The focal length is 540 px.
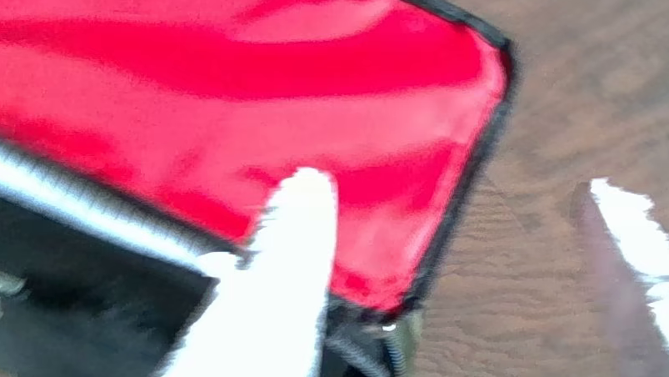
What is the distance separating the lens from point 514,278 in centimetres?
40.1

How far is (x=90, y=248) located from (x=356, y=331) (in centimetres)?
13.5

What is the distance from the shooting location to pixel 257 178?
0.931ft

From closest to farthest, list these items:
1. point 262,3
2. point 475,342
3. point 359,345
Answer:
1. point 359,345
2. point 262,3
3. point 475,342

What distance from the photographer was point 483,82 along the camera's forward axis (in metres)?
0.305

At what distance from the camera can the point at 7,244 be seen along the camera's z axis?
30.0cm

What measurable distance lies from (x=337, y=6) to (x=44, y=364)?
0.968 feet

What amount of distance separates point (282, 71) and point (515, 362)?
0.307 meters

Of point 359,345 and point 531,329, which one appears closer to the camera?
point 359,345

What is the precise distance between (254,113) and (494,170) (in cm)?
16.8

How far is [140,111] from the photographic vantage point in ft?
0.985

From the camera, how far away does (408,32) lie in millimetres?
327

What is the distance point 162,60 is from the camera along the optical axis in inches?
12.43

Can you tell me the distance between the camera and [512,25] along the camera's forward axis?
32.2 centimetres

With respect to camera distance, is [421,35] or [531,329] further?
[531,329]

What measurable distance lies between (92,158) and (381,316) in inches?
6.31

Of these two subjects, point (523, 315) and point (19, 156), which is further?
point (523, 315)

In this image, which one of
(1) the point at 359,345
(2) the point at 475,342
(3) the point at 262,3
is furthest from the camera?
(2) the point at 475,342

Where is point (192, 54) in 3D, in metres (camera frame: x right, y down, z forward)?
(-0.077, -0.074, 0.319)

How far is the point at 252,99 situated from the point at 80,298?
142 millimetres

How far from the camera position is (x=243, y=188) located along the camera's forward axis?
280mm

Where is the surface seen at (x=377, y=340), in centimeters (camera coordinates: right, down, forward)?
(2.1, 7.5, 25.9)

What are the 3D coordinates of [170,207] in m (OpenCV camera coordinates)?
(-0.078, 0.010, 0.274)
